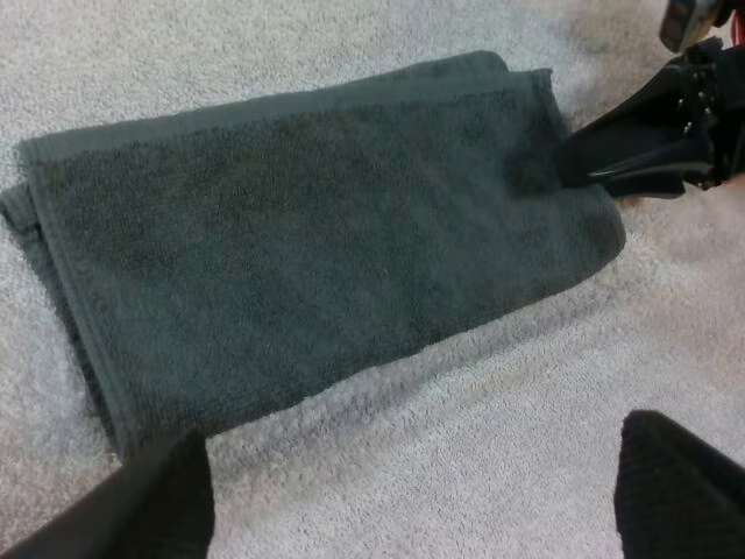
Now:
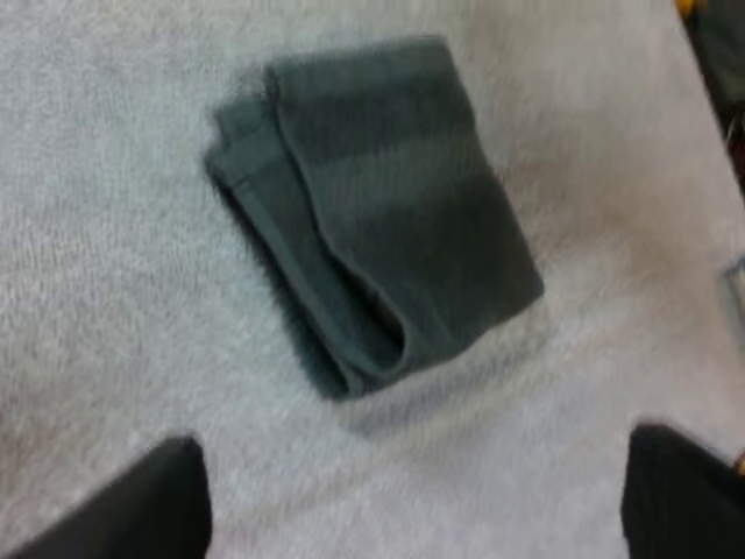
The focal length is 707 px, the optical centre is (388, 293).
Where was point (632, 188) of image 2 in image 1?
hidden
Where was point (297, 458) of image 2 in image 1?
[374, 404]
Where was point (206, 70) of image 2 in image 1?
[271, 75]
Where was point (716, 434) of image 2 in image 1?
out of view
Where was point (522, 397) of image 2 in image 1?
[595, 351]
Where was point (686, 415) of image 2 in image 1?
out of view
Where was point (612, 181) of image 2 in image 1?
hidden
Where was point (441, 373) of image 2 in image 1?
[509, 329]
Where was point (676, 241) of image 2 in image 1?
out of view
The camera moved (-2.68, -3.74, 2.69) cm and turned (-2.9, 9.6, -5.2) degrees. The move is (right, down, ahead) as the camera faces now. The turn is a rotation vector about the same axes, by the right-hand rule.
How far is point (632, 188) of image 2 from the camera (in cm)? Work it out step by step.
Match in image 1: hidden, so can't triangulate
Depth ≈ 48.4 cm
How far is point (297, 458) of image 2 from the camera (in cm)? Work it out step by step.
Match in image 1: (374, 404)
Lens distortion: small
Corrected for the turn = (374, 404) rotated by (2.9, -9.6, 5.2) degrees = (246, 362)
Disparity in y = 362 − 458 = -96 px
Pixels from centre = 362 − 293 = 69 px
Depth = (focal length × move down − pixels from centre × move ahead) / disparity = (707 × (-3.74) − 69 × 2.69) / (-96) = (-2644.18 − 185.61) / (-96) = -2829.79 / (-96) = 29.5 cm
